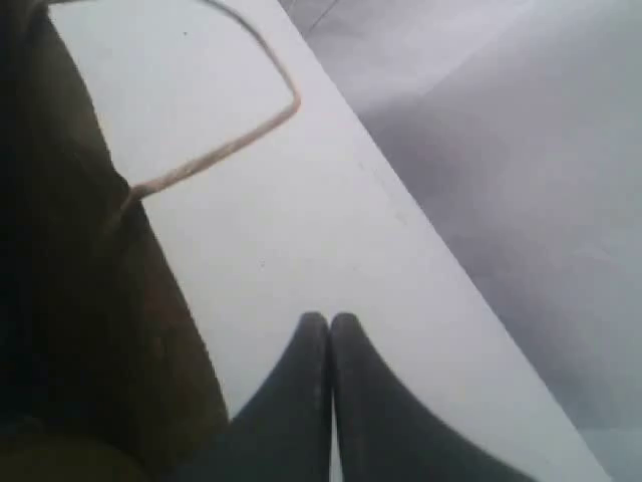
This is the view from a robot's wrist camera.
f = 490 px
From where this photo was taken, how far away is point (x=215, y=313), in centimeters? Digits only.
41.2
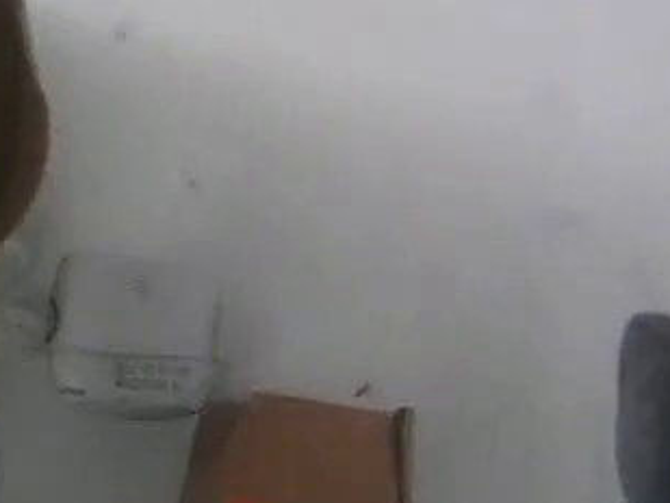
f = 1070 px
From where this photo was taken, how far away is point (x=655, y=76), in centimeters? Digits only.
46.8
